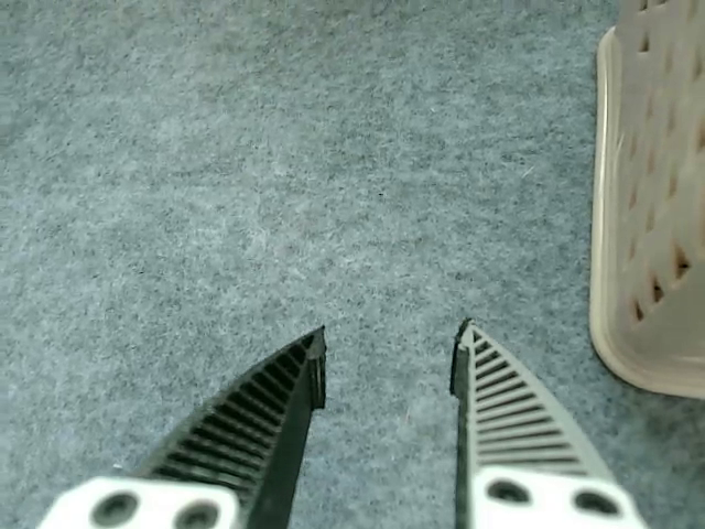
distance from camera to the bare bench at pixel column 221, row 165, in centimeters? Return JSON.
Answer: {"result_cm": 21.4}
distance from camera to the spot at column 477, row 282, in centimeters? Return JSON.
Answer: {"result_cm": 16.8}
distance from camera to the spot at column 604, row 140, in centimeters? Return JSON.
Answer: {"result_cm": 17.4}
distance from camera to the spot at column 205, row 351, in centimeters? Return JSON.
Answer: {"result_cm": 18.1}
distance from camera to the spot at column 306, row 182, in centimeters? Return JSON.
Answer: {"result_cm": 20.0}
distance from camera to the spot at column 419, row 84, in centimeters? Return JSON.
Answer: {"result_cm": 20.6}
